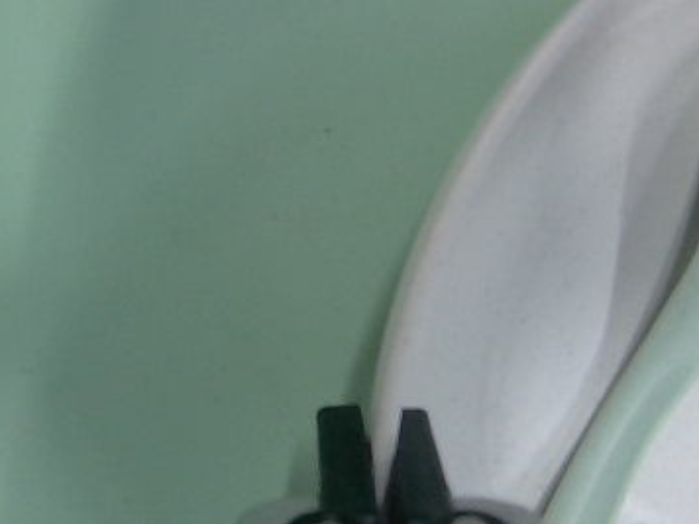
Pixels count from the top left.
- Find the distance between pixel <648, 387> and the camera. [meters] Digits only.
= 0.198
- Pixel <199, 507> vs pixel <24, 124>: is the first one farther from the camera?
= Yes
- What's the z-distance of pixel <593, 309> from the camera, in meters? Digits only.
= 0.193
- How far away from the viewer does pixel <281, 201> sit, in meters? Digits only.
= 0.165
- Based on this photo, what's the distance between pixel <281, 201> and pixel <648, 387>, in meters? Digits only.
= 0.090
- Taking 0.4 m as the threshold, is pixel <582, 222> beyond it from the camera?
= No
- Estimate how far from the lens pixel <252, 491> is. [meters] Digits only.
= 0.176
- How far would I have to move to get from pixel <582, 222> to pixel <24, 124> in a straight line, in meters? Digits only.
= 0.108
